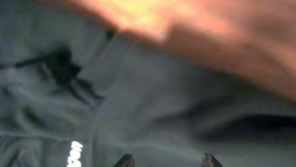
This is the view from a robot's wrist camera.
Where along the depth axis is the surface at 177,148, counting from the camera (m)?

Around 0.170 m

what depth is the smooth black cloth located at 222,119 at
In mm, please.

Around 163 mm

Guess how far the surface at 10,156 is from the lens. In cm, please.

Around 22.0 cm

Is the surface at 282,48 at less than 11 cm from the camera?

No

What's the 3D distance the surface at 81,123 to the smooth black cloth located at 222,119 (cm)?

Around 12.4 cm

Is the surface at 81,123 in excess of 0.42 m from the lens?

No

